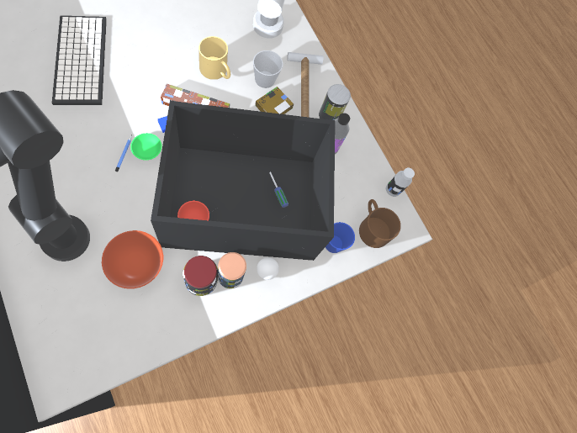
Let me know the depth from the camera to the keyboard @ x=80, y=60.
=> 1.32 m
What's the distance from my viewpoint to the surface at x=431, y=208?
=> 2.35 m
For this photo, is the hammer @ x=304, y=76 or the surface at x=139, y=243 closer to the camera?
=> the surface at x=139, y=243
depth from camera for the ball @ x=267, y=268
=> 1.17 m
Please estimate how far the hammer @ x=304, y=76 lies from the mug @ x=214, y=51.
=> 0.28 m
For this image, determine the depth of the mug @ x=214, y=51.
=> 1.38 m
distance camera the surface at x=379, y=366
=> 2.06 m
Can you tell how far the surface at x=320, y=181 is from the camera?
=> 1.19 m
